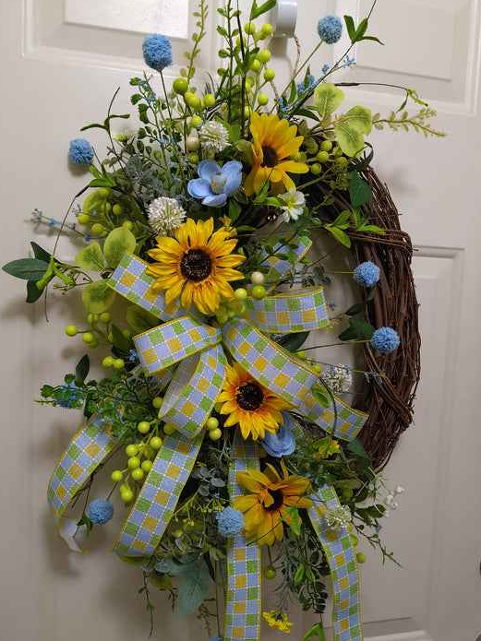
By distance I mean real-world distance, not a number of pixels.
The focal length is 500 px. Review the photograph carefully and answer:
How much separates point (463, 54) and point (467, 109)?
10 cm

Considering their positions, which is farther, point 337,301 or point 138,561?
point 337,301

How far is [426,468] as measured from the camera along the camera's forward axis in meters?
1.00

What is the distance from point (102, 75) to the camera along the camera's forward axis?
799 mm

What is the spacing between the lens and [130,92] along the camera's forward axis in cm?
81

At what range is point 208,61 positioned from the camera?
2.74 ft

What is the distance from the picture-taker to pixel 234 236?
2.48 feet

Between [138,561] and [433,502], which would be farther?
[433,502]

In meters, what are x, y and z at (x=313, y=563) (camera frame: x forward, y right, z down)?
(0.80, 0.12, 0.39)

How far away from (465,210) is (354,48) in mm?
370

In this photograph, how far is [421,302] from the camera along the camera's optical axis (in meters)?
0.97

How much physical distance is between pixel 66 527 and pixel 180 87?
0.67 metres

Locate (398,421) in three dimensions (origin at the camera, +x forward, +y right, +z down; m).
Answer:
(0.86, 0.27, 0.17)

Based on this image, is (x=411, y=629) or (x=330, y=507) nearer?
(x=330, y=507)

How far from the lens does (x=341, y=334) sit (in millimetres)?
854

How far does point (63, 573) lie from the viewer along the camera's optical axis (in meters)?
0.84

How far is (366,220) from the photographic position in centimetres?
79

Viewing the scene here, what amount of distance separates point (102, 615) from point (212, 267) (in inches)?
25.2

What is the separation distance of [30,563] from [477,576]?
88 cm

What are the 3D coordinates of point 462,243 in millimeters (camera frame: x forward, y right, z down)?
(991, 439, -151)
